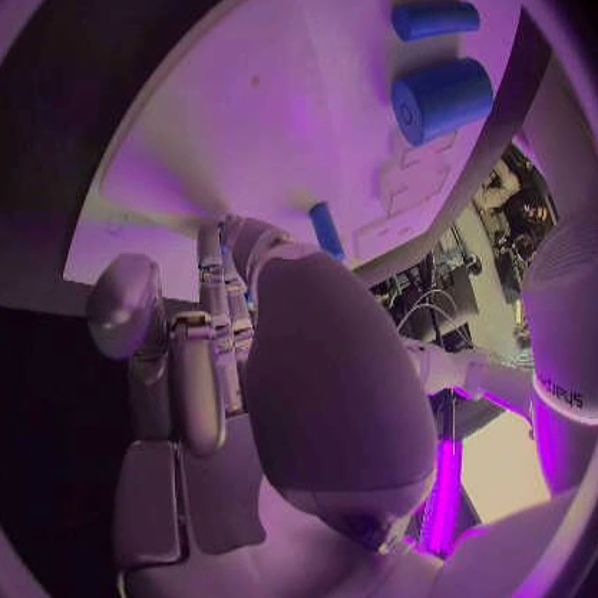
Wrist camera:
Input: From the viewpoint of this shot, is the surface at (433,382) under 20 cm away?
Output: No.
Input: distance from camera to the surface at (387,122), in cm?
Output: Approximately 10 cm.
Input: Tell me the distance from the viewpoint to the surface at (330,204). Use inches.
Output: Approximately 7 in.
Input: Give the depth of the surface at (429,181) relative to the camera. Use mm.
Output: Approximately 147 mm.
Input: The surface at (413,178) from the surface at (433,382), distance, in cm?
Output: Approximately 41 cm.
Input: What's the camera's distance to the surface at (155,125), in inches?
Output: Approximately 2 in.
